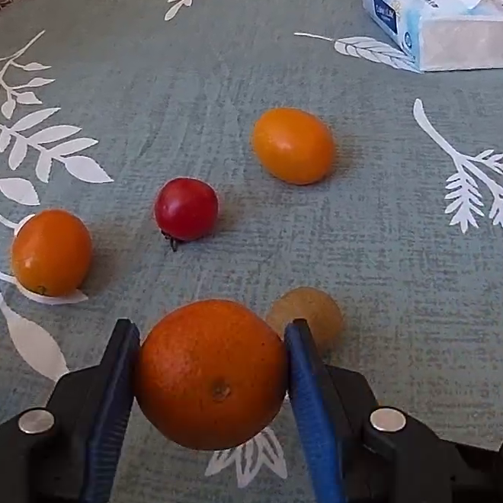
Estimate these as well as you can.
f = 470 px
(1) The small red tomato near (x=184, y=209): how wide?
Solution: 2.9 cm.
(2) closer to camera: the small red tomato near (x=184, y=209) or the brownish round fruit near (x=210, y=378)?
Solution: The brownish round fruit.
